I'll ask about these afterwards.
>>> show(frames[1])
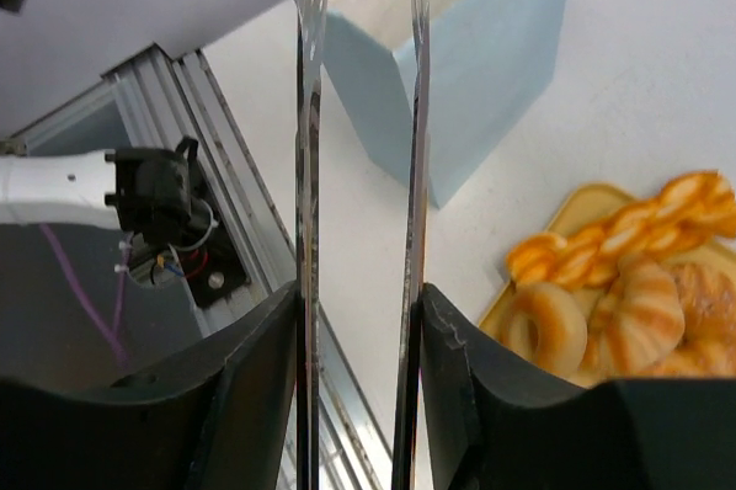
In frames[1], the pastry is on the right.
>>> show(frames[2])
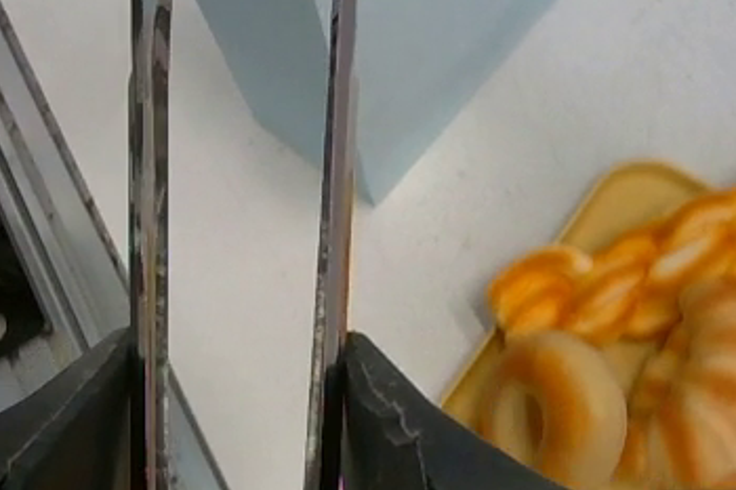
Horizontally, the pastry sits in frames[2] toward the right.
